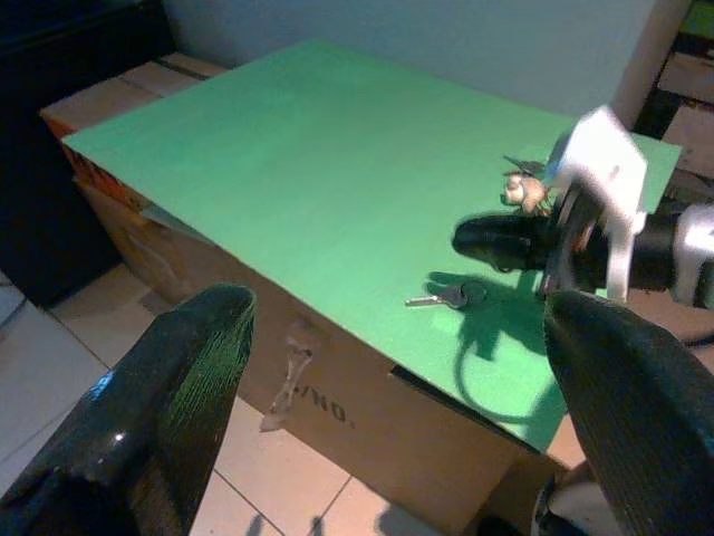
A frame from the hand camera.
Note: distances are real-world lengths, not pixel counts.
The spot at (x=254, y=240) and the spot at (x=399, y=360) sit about 179 millimeters from each other.
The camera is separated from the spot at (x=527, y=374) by 336 millimeters.
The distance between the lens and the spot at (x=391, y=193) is 475 millimeters.
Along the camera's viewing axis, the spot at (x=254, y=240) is 422 millimeters out.
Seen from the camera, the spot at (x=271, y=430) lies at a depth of 834 millimeters.
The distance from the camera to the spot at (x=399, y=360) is 343 millimeters.
